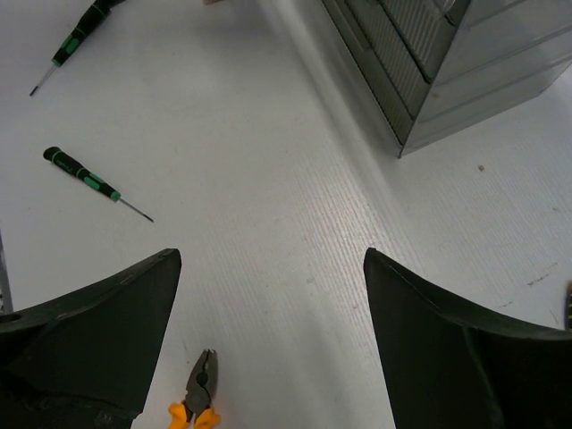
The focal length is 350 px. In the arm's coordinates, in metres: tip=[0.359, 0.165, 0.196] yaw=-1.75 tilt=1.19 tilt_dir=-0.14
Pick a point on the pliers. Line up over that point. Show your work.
Pliers: pixel (201, 384)
Where the gripper would land: (297, 295)
Error right in the picture ≈ -0.083 m
Error up in the picture ≈ -0.077 m
Picture right, in the arm's axes = (cos(yaw), sin(yaw)) = (cos(-1.75), sin(-1.75)) = (-0.178, -0.984)
Picture up, in the arm's axes = (-sin(yaw), cos(yaw)) = (0.984, -0.178)
Move = error right × picture right + error up × picture up = -0.083 × (-0.178, -0.984) + (-0.077) × (0.984, -0.178) = (-0.061, 0.095) m
New position = tip + move = (0.359, 0.165) + (-0.061, 0.095) = (0.298, 0.260) m
Distance to move = √((-0.061)² + 0.095²) = 0.113 m
Lined up before the move (within 0.02 m)? 0.113 ≥ 0.02, so no
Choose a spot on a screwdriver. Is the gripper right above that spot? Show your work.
Screwdriver: pixel (54, 154)
Where the gripper would land: (297, 295)
Error right in the picture ≈ -0.260 m
Error up in the picture ≈ 0.147 m
Picture right, in the arm's axes = (cos(yaw), sin(yaw)) = (cos(-1.75), sin(-1.75)) = (-0.178, -0.984)
Picture up, in the arm's axes = (-sin(yaw), cos(yaw)) = (0.984, -0.178)
Move = error right × picture right + error up × picture up = -0.260 × (-0.178, -0.984) + 0.147 × (0.984, -0.178) = (0.191, 0.230) m
New position = tip + move = (0.359, 0.165) + (0.191, 0.230) = (0.550, 0.395) m
Distance to move = √(0.191² + 0.230²) = 0.299 m
Lined up (within 0.02 m)? 0.299 ≥ 0.02, so no
